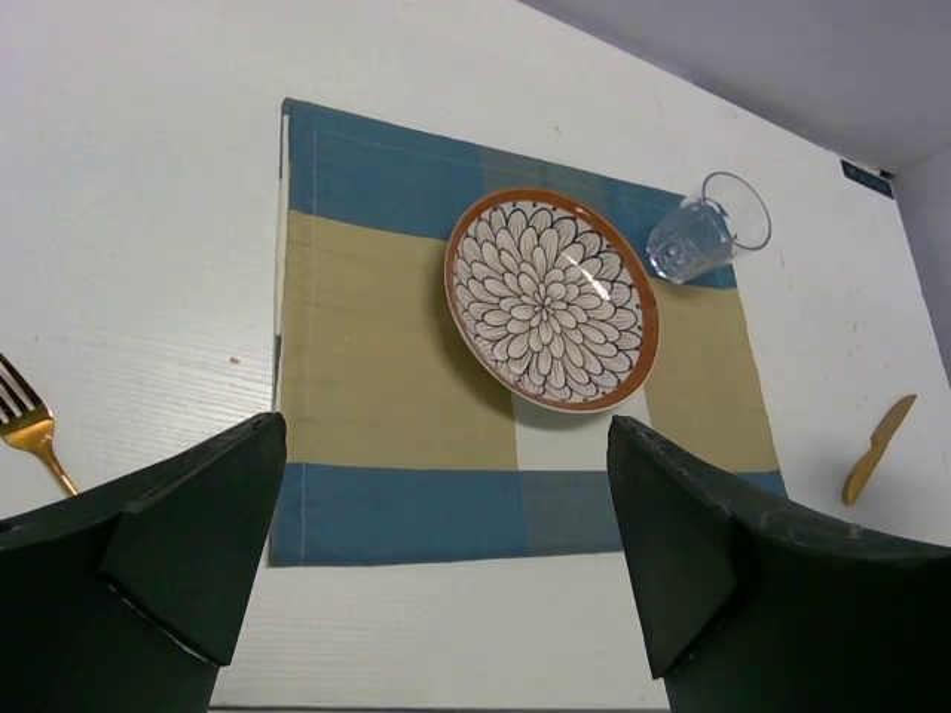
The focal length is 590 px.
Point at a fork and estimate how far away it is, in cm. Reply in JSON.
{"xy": [27, 424], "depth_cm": 33.9}
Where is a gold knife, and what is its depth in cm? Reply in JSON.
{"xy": [896, 415], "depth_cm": 67.7}
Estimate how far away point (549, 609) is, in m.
0.429
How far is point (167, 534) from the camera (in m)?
0.092
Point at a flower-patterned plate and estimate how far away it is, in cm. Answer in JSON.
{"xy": [553, 303], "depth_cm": 51.7}
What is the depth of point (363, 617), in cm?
37.7
